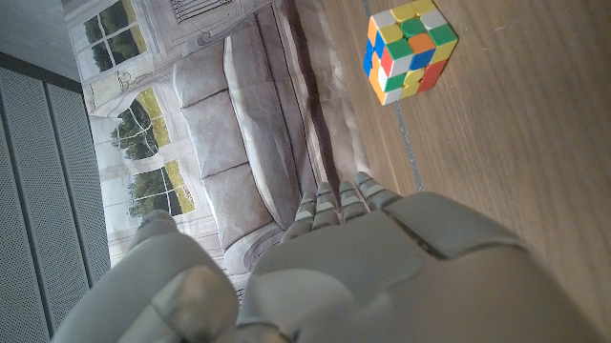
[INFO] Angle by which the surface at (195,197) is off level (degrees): 69
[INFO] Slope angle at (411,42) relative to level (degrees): 88
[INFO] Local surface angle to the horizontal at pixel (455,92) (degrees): 0
